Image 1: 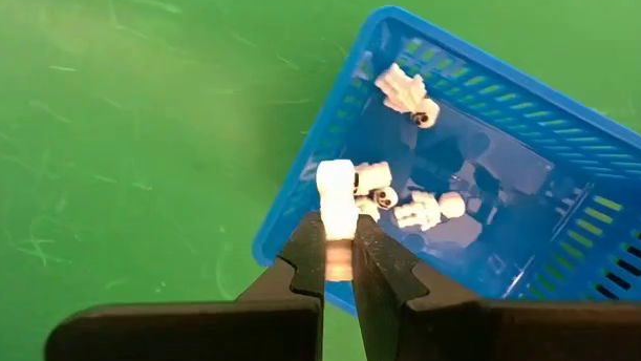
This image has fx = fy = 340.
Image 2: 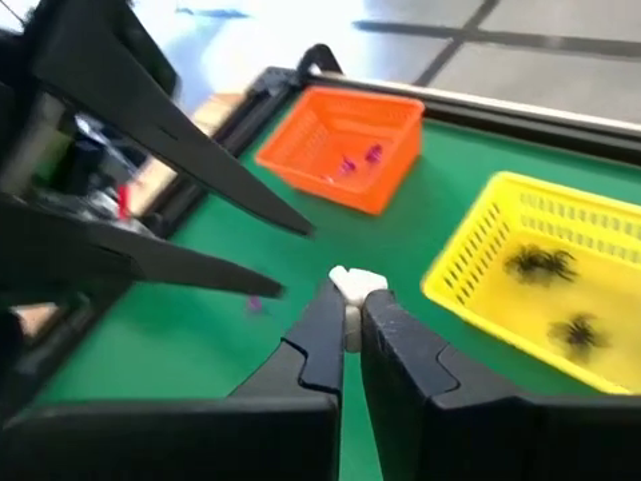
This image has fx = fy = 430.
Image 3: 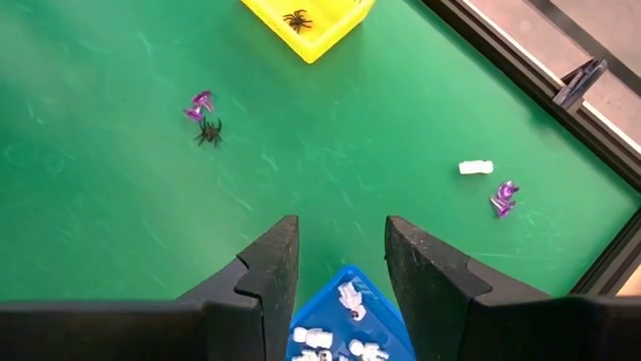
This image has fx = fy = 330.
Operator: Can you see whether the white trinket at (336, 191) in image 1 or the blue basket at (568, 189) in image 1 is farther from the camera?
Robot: The blue basket.
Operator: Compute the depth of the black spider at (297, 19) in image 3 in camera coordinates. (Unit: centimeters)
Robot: 36.5 cm.
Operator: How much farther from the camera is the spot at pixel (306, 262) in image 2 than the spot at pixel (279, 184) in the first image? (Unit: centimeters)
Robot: 24.2 cm.
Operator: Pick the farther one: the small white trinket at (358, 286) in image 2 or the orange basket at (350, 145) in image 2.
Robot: The orange basket.
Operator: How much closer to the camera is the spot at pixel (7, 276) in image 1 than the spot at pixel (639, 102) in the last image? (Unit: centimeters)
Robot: 106.3 cm.
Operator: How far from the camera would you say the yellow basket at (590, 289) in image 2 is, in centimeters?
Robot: 30.2 cm.
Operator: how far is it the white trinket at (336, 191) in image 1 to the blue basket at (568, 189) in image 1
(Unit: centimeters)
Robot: 14.2 cm.
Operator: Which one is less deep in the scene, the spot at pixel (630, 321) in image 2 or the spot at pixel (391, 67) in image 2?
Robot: The spot at pixel (630, 321) in image 2.
